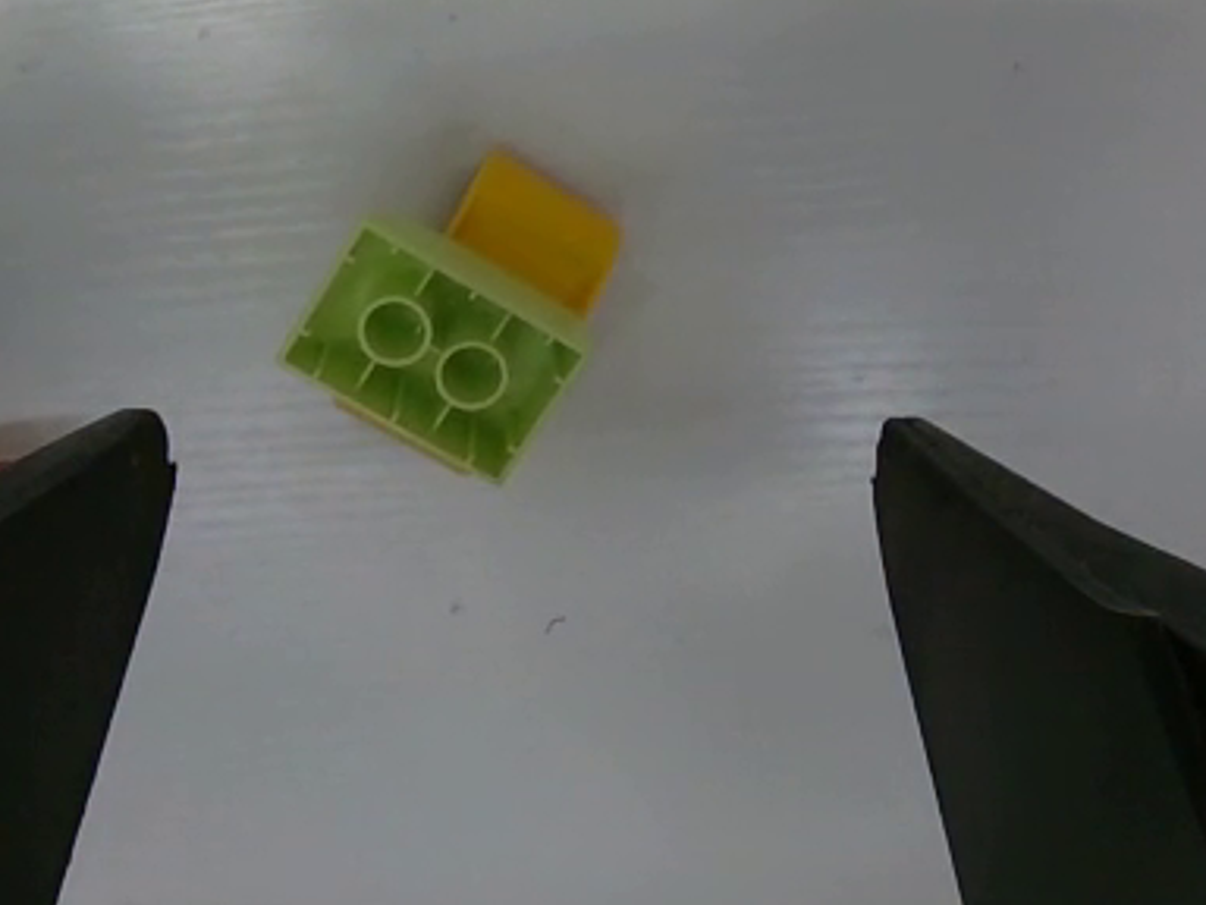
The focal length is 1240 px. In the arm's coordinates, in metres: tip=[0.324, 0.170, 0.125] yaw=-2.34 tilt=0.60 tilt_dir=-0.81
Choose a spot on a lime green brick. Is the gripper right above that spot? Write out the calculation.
Lime green brick: at (434, 344)
Spot straight below the gripper: (526, 272)
Gap right in the picture ≈ -0.017 m
Gap up in the picture ≈ -0.011 m
Picture right, in the arm's axes = (cos(yaw), sin(yaw)) = (cos(-2.34), sin(-2.34)) = (-0.696, -0.718)
Picture up, in the arm's axes = (-sin(yaw), cos(yaw)) = (0.718, -0.696)
Move = gap right * picture right + gap up * picture up = -0.017 * (-0.696, -0.718) + (-0.011) * (0.718, -0.696) = (0.004, 0.020) m
Goal = tip + move = (0.324, 0.170) + (0.004, 0.020) = (0.328, 0.190) m
Distance to move = sqrt(0.004^2 + 0.020^2) = 0.02040 m
Lined up (within 0.02 m)? 0.02040 >= 0.02, so no
